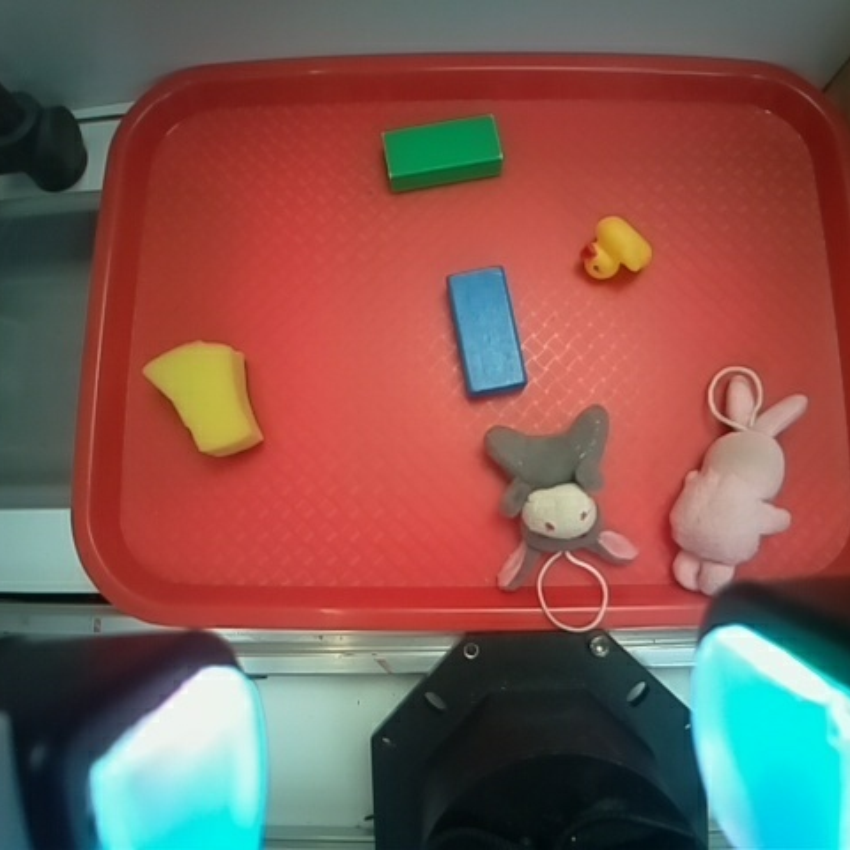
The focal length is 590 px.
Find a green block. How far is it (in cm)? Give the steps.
Location: (443, 151)
Edges: (384, 163), (500, 143)
Size in the image = √((500 - 384)² + (163 - 143)²) = 118 px
Real size ≈ 6.5 cm
Distance = focal length · real size / size in the image = 590 · 6.5 / 118 = 32.5 cm
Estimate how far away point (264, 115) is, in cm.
33.5
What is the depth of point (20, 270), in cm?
32.8
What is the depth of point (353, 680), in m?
0.303
